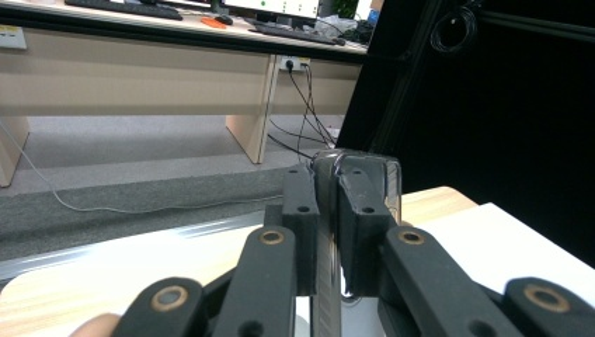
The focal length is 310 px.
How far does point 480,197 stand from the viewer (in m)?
1.221

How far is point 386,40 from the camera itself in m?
1.354

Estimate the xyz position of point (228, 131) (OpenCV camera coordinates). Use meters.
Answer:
(-0.511, -0.279, 2.254)

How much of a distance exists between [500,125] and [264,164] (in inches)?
49.71

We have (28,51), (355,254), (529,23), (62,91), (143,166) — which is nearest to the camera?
(355,254)

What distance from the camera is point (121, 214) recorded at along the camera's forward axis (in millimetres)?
1349

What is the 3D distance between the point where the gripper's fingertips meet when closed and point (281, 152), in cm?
201.4

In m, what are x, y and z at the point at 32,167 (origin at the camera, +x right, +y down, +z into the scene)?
(-1.302, -0.006, 1.489)

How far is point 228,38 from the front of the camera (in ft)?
3.582

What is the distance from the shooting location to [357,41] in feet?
6.214

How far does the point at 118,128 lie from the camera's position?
1.992m

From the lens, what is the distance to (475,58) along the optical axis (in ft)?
3.896

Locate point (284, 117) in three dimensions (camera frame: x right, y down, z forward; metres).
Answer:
(-0.105, -0.416, 2.449)

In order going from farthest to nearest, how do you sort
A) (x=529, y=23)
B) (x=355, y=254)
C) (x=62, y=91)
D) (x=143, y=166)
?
(x=143, y=166) > (x=62, y=91) > (x=529, y=23) > (x=355, y=254)

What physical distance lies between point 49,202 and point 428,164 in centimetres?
170.5

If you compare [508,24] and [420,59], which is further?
[420,59]

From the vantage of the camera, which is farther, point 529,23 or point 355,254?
point 529,23

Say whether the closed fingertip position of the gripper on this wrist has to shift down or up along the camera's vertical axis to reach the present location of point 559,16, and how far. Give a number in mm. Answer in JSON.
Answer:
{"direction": "up", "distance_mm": 501}

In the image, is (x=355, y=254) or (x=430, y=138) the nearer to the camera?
(x=355, y=254)

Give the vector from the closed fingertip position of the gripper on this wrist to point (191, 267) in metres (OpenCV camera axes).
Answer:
(-0.142, 0.116, 0.268)

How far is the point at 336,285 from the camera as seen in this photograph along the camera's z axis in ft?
0.304

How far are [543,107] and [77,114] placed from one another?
1838 mm

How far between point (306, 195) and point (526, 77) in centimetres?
128.7

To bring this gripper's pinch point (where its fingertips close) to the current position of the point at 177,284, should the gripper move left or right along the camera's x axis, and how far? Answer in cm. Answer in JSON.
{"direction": "left", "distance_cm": 3.3}

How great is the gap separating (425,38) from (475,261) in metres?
1.114

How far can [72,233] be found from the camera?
120.9 centimetres

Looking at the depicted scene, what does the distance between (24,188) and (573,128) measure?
2161mm
